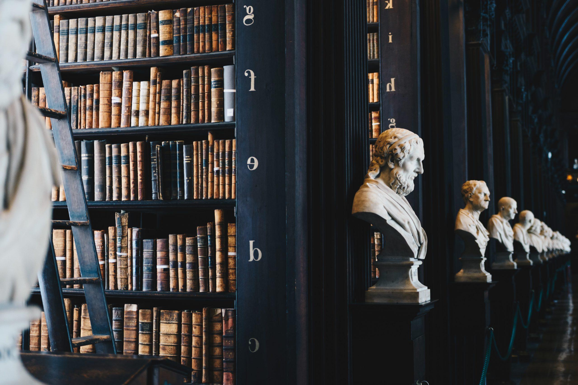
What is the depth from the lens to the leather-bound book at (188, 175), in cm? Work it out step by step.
Edges: (188, 144), (188, 199)
Physical span across the view ≈ 26.2 cm
Span in pixels = 199 - 144 = 55 px
Focal length ≈ 640 px
Depth = focal length · physical span / span in pixels = 640 · 26.2 / 55 = 304.9 cm
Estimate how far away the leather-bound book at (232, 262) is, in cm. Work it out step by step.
Edges: (232, 223), (232, 292)
Physical span across the view ≈ 31.2 cm
Span in pixels = 292 - 223 = 69 px
Depth = focal length · physical span / span in pixels = 640 · 31.2 / 69 = 289.4 cm
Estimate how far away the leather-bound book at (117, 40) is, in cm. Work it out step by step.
Edges: (117, 15), (116, 59)
Physical span across the view ≈ 22.6 cm
Span in pixels = √((117 - 116)² + (59 - 15)²) = 44 px
Depth = focal length · physical span / span in pixels = 640 · 22.6 / 44 = 328.7 cm
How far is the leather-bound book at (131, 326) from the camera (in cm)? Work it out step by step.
Edges: (131, 304), (130, 354)
Physical span across the view ≈ 23.9 cm
Span in pixels = √((131 - 130)² + (354 - 304)²) = 50 px
Depth = focal length · physical span / span in pixels = 640 · 23.9 / 50 = 305.9 cm
